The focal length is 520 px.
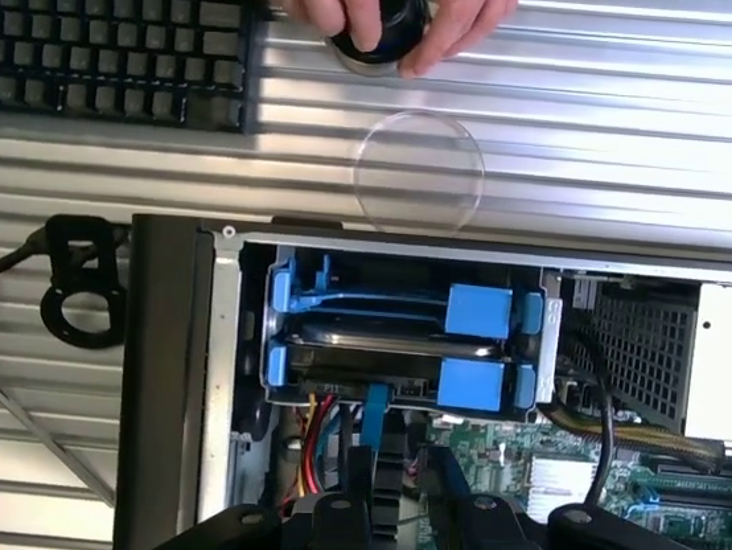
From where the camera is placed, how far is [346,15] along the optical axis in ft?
1.01

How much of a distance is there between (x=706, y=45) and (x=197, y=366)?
0.40 meters

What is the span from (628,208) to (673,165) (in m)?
0.04

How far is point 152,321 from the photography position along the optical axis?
0.675 feet

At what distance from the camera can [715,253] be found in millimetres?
374

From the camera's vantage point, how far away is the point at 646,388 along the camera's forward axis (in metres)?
0.24

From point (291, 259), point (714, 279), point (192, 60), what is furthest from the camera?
point (192, 60)

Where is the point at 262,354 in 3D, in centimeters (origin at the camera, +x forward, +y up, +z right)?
(22.0, -3.4, -4.4)

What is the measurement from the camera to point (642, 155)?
14.66 inches

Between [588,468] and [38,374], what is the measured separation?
402mm

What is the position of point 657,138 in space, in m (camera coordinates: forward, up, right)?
(0.372, 0.099, 0.210)

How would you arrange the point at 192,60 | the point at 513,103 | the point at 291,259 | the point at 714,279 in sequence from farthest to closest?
1. the point at 513,103
2. the point at 192,60
3. the point at 291,259
4. the point at 714,279

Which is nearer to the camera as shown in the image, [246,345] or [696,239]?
[246,345]

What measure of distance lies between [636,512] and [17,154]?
51.0 centimetres

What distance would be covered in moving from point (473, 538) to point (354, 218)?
0.30 m

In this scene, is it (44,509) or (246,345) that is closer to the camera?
(246,345)

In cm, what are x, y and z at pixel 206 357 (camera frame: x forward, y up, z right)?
(20.8, -3.3, -6.4)

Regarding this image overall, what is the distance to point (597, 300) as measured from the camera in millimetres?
300

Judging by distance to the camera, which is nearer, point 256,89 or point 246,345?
point 246,345

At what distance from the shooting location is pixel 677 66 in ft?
1.21

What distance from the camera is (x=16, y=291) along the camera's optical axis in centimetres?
38.4

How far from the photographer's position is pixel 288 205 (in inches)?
14.84
